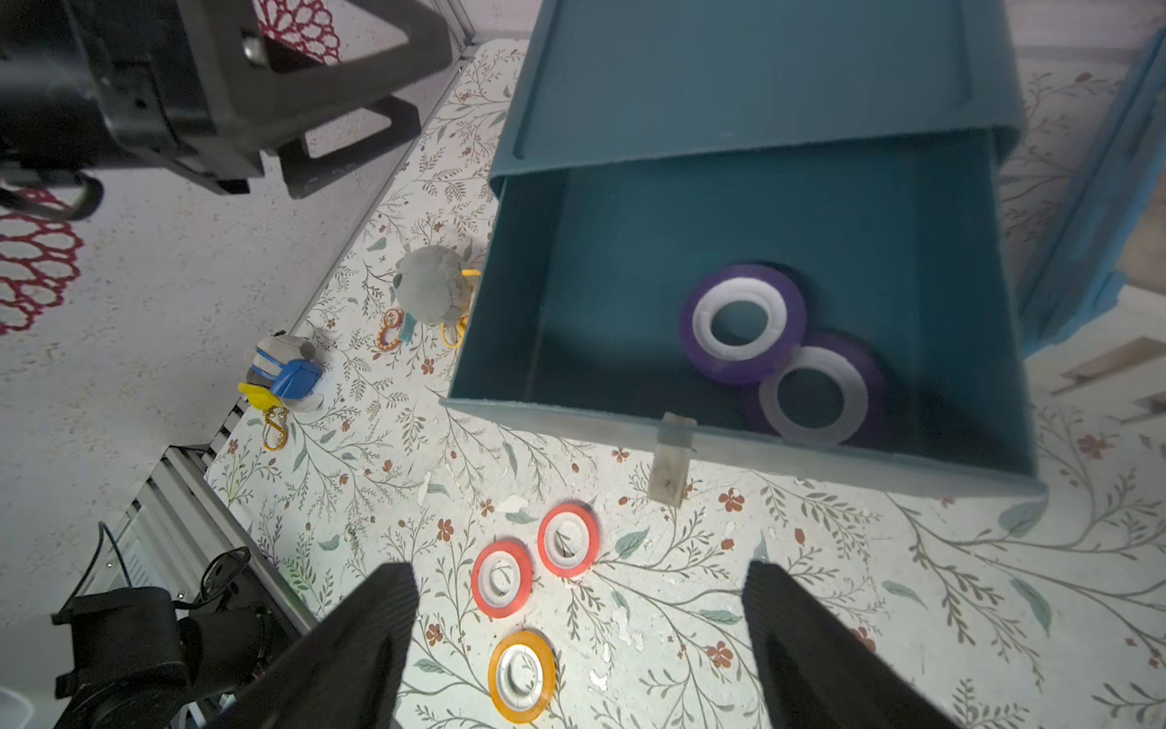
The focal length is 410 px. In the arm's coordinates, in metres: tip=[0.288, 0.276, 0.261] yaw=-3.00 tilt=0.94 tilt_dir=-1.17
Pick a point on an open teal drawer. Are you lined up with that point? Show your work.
Open teal drawer: at (606, 253)
Spot straight below the gripper: (689, 567)
Gap right in the picture ≈ -0.013 m
Gap up in the picture ≈ 0.154 m
Picture right, in the arm's axes = (cos(yaw), sin(yaw)) = (cos(-3.00), sin(-3.00)) = (-0.990, -0.141)
Picture up, in the arm's axes = (-sin(yaw), cos(yaw)) = (0.141, -0.990)
Move = gap right × picture right + gap up × picture up = -0.013 × (-0.990, -0.141) + 0.154 × (0.141, -0.990) = (0.035, -0.151) m
Goal = tip + move = (0.288, 0.276) + (0.035, -0.151) = (0.323, 0.125) m
Length of the move = √(0.035² + (-0.151)²) = 0.155 m
Lined up (within 0.02 m)? 0.155 ≥ 0.02, so no
